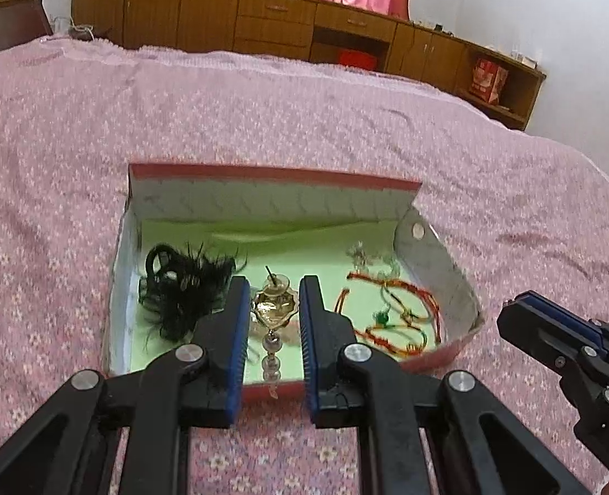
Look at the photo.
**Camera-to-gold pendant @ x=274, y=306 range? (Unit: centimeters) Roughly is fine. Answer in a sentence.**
The gold pendant @ x=274, y=306 lies at roughly 13 cm from the camera.

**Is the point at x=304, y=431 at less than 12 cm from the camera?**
No

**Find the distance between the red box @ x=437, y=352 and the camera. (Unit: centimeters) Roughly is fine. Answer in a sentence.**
The depth of the red box @ x=437, y=352 is 23 cm.

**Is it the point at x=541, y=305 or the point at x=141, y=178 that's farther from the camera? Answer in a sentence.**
Of the pair the point at x=541, y=305 and the point at x=141, y=178, the one farther out is the point at x=141, y=178.

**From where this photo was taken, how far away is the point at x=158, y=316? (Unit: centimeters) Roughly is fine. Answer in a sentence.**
The estimated depth of the point at x=158, y=316 from the camera is 24 cm.

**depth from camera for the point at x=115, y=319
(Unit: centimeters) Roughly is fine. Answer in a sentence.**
In camera coordinates, the point at x=115, y=319 has a depth of 20 cm.

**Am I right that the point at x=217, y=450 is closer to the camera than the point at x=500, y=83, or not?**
Yes

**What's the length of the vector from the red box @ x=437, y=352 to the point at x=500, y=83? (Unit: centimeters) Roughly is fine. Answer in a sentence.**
The red box @ x=437, y=352 and the point at x=500, y=83 are 233 cm apart.

